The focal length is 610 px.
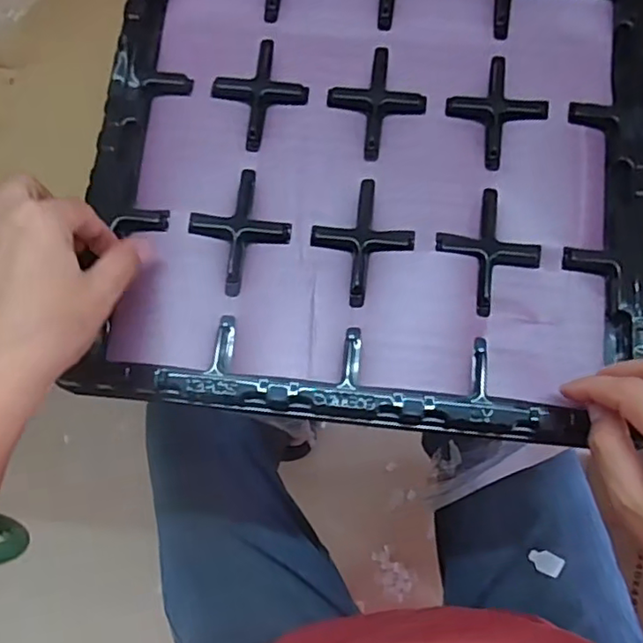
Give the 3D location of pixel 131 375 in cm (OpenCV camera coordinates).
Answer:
(-11.9, 3.4, 37.4)

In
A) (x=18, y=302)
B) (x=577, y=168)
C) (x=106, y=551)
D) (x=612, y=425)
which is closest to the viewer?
(x=18, y=302)

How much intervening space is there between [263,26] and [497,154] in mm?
192

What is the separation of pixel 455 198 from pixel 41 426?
3.027 ft

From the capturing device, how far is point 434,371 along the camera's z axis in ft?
1.236

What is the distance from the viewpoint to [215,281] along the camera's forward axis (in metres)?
0.399

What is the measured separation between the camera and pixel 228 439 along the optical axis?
0.592 meters

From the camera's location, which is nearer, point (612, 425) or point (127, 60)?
point (612, 425)

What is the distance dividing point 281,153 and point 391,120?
79mm

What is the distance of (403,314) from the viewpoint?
1.287ft

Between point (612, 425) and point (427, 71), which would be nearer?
point (612, 425)

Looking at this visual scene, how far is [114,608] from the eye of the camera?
106.1 cm

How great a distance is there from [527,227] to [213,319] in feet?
0.704

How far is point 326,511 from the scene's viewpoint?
3.369 feet

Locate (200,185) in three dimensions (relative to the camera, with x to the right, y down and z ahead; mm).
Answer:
(-82, -90, 420)

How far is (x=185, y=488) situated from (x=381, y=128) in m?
0.372

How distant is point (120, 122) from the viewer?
0.432 meters

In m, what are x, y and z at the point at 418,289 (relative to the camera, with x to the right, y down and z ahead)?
(0.062, -0.019, 0.395)

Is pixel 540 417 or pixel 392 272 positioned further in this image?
pixel 392 272

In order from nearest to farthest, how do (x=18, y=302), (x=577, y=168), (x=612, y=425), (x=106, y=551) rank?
(x=18, y=302)
(x=612, y=425)
(x=577, y=168)
(x=106, y=551)

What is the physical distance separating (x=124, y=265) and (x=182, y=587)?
0.349 metres

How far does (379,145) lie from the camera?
43.2 cm

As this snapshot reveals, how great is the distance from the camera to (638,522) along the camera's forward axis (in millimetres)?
300
